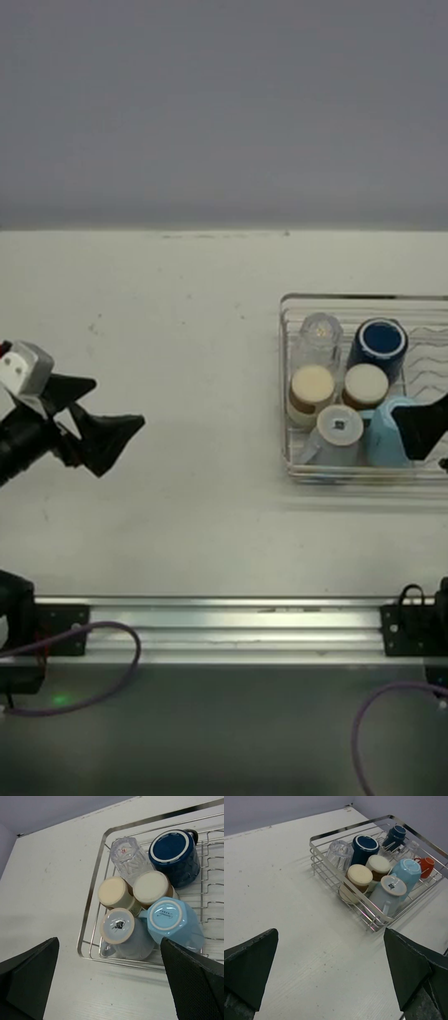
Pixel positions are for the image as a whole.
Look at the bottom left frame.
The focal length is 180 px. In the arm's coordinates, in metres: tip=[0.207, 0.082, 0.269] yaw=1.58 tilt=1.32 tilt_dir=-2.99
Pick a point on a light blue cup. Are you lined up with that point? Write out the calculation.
Light blue cup: pixel (171, 919)
Going straight down, the gripper lands at: (173, 966)
Error right in the image ≈ 0.031 m
Error up in the image ≈ 0.046 m
Image right, in the arm's axes = (cos(yaw), sin(yaw)) = (cos(1.58), sin(1.58)) = (-0.009, 1.000)
Image up, in the arm's axes = (-sin(yaw), cos(yaw)) = (-1.000, -0.009)
Move = error right × image right + error up × image up = 0.031 × (-0.009, 1.000) + 0.046 × (-1.000, -0.009) = (-0.046, 0.031) m
Target = tip + move = (0.207, 0.082) + (-0.046, 0.031) = (0.161, 0.113) m
Distance to move = √((-0.046)² + 0.031²) = 0.055 m
Lined up (within 0.02 m)? 0.055 ≥ 0.02, so no
